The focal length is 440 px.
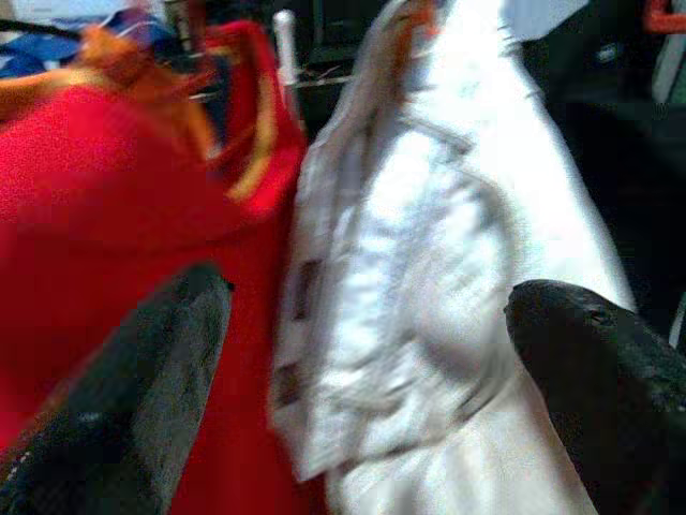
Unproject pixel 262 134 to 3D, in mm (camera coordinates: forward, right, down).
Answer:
(294, -56, -78)

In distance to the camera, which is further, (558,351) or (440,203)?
(440,203)

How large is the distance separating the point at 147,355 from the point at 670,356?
0.080 meters

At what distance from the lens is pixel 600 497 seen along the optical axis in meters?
0.074

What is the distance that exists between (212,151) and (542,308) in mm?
255

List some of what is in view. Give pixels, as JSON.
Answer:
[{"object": "white shirt", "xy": [451, 269]}]

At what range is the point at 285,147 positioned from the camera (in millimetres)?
295

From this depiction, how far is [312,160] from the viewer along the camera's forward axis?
0.845 ft

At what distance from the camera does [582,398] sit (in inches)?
3.04

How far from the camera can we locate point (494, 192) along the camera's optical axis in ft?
0.535

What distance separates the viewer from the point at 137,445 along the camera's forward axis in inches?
2.39

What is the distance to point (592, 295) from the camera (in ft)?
0.278

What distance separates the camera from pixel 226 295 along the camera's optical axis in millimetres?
101

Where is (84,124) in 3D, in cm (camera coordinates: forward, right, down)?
(16.0, -9.6, -4.6)

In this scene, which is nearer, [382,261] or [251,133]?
[382,261]

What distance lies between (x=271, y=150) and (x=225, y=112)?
49 mm

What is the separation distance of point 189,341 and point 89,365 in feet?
0.056

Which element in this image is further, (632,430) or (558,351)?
(558,351)
